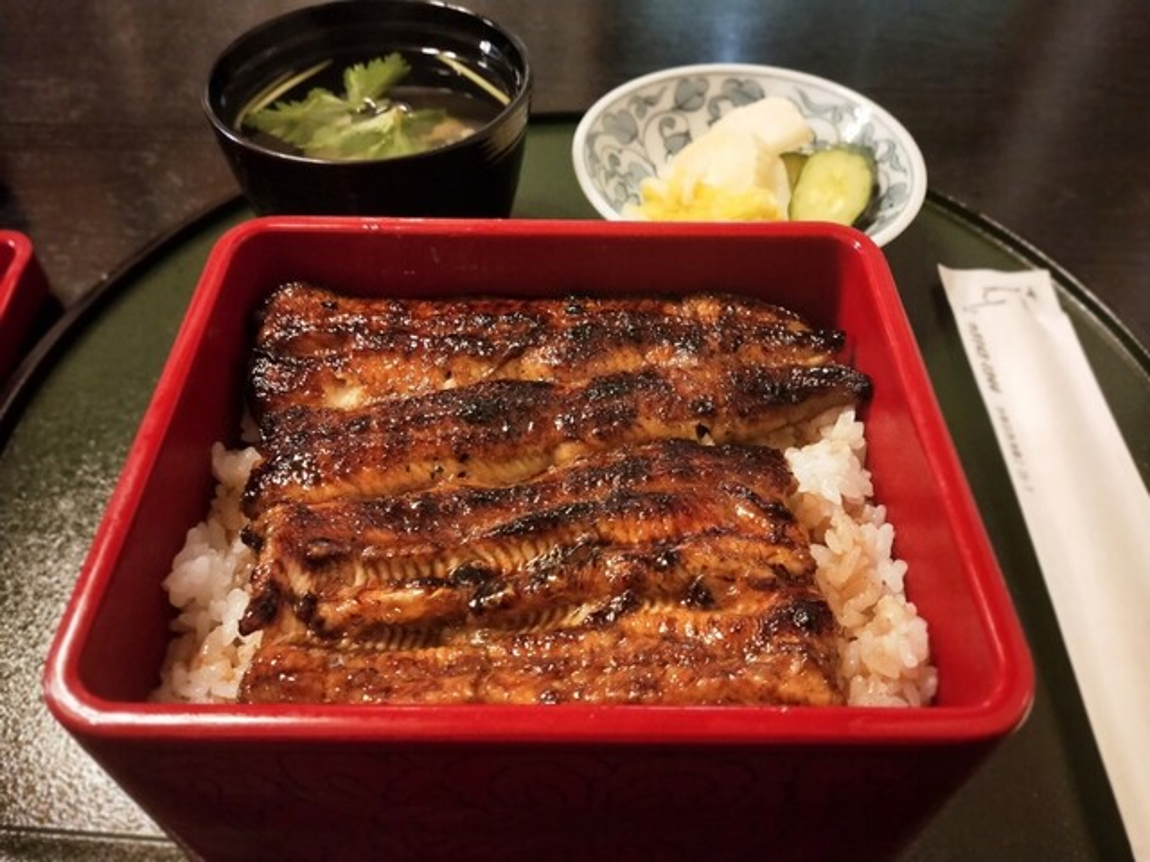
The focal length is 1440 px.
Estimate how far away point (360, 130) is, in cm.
37.5
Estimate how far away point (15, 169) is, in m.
0.453
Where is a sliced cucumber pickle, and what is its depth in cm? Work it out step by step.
Pixel: (834, 185)
Edges: (791, 214), (872, 160)
Span in pixels = √((872 − 791)² + (214 − 160)²) = 97 px
Physical span ≈ 2.6 cm
Distance from the camera = focal length × physical span / span in pixels = 1440 × 2.6 / 97 = 38.6 cm
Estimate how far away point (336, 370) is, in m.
0.310
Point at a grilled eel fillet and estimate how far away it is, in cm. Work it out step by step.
Pixel: (532, 500)
Edges: (247, 494), (786, 510)
Span in pixels = √((786 − 247)² + (510 − 494)²) = 539 px
Physical span ≈ 10.5 cm
Distance from the camera = focal length × physical span / span in pixels = 1440 × 10.5 / 539 = 28.1 cm
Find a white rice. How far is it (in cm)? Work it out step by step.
Pixel: (818, 507)
Edges: (171, 593), (904, 566)
Span in pixels = √((904 − 171)² + (593 − 566)²) = 733 px
Physical span ≈ 14.5 cm
Distance from the camera = focal length × physical span / span in pixels = 1440 × 14.5 / 733 = 28.5 cm
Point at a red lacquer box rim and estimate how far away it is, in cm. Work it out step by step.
Pixel: (548, 721)
Edges: (81, 577), (994, 562)
Span in pixels = √((994 − 81)² + (577 − 562)²) = 913 px
Physical span ≈ 15.0 cm
Distance from the camera = focal length × physical span / span in pixels = 1440 × 15.0 / 913 = 23.7 cm
